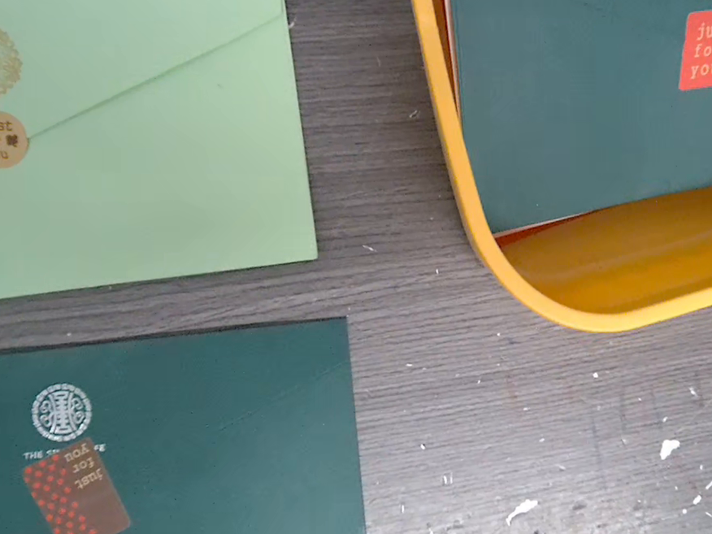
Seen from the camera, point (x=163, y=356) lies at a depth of 22.7 cm.
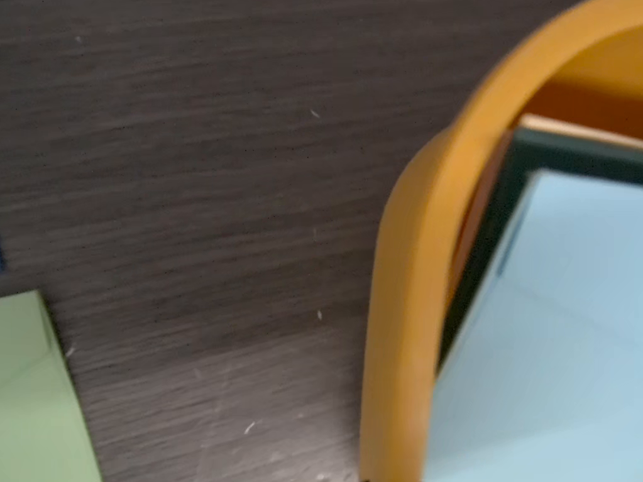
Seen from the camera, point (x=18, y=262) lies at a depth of 13.6 cm.
